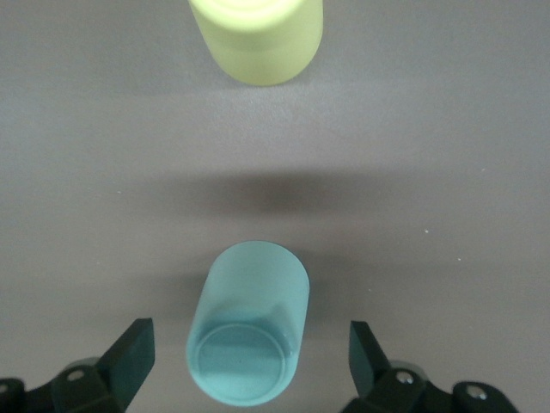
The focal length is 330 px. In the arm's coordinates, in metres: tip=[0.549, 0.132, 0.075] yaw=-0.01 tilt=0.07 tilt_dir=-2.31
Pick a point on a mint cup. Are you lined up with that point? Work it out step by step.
Mint cup: pixel (249, 335)
Where the gripper would land: (255, 329)
Gap right in the picture ~ -0.002 m
Gap up in the picture ~ -0.001 m
Picture right, in the arm's axes = (cos(yaw), sin(yaw)) = (cos(-0.01), sin(-0.01)) = (1.000, -0.010)
Picture up, in the arm's axes = (-sin(yaw), cos(yaw)) = (0.010, 1.000)
Move = gap right * picture right + gap up * picture up = -0.002 * (1.000, -0.010) + (-0.001) * (0.010, 1.000) = (-0.002, -0.001) m
Goal = tip + move = (0.549, 0.132) + (-0.002, -0.001) = (0.547, 0.131) m
Distance to move = sqrt((-0.002)**2 + (-0.001)**2) = 0.002 m
Lined up (within 0.02 m)? 0.002 < 0.02, so yes
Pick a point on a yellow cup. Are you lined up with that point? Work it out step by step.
Yellow cup: pixel (258, 39)
Where the gripper would land: (255, 329)
Gap right in the picture ~ 0.004 m
Gap up in the picture ~ 0.135 m
Picture right, in the arm's axes = (cos(yaw), sin(yaw)) = (cos(-0.01), sin(-0.01)) = (1.000, -0.010)
Picture up, in the arm's axes = (-sin(yaw), cos(yaw)) = (0.010, 1.000)
Move = gap right * picture right + gap up * picture up = 0.004 * (1.000, -0.010) + 0.135 * (0.010, 1.000) = (0.005, 0.135) m
Goal = tip + move = (0.549, 0.132) + (0.005, 0.135) = (0.554, 0.267) m
Distance to move = sqrt(0.005**2 + 0.135**2) = 0.135 m
Lined up (within 0.02 m)? 0.135 >= 0.02, so no
